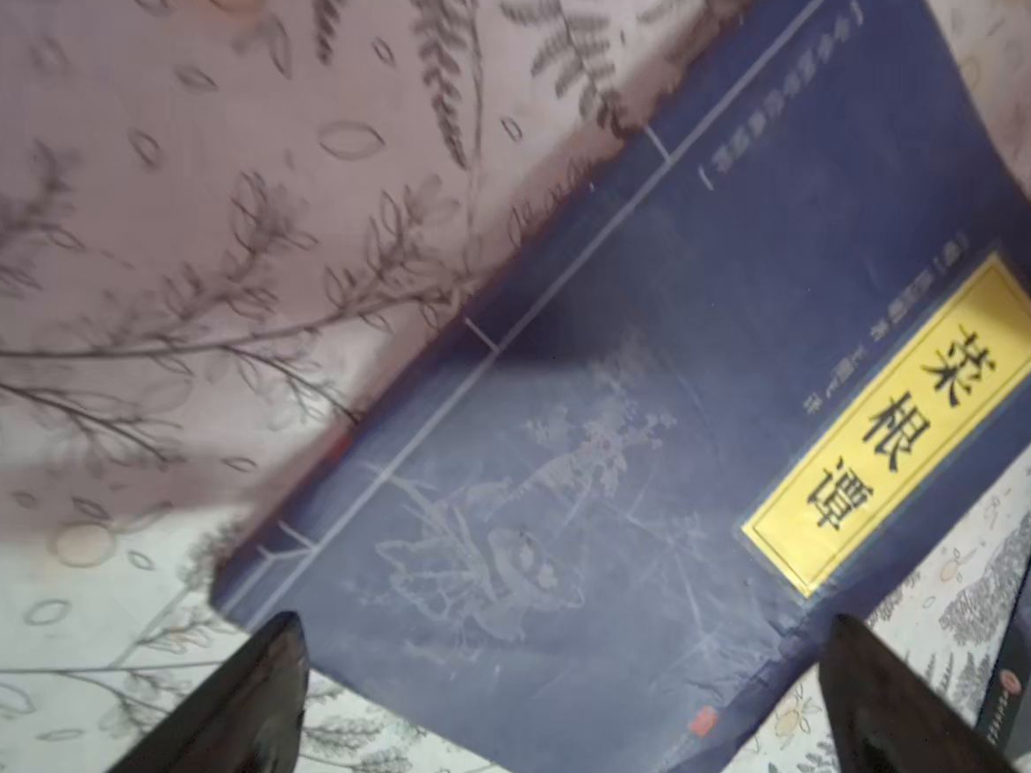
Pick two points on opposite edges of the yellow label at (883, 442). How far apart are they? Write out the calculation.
True size ≈ 10.4 cm
Edges: (769, 559), (1027, 296)
Size in the image = √((1027 - 769)² + (559 - 296)²) = 368 px
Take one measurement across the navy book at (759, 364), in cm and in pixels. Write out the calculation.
True size ≈ 19.9 cm
Edges: (424, 726), (981, 125)
Size in the image = √((981 - 424)² + (726 - 125)²) = 819 px
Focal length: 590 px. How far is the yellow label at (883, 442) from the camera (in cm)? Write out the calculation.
Distance from the camera = focal length · true size / size in the image = 590 · 10.4 / 368 = 16.7 cm
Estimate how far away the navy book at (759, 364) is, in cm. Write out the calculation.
Distance from the camera = focal length · true size / size in the image = 590 · 19.9 / 819 = 14.3 cm
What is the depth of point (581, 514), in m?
0.141
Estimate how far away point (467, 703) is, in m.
0.144
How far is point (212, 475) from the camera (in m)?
0.108
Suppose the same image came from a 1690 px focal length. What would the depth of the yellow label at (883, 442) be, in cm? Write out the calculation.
Distance from the camera = focal length · true size / size in the image = 1690 · 10.4 / 368 = 47.8 cm
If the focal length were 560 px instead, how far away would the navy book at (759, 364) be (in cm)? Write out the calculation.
Distance from the camera = focal length · true size / size in the image = 560 · 19.9 / 819 = 13.6 cm
